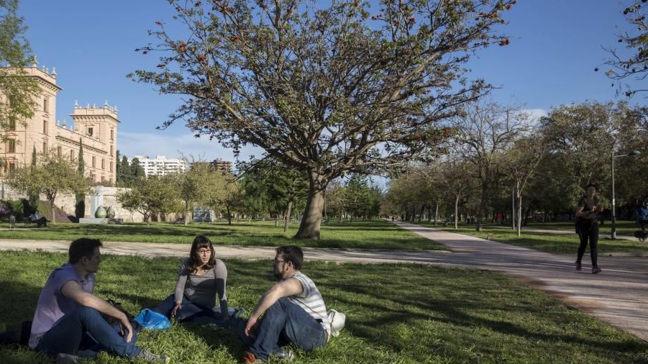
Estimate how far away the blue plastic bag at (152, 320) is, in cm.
493.4
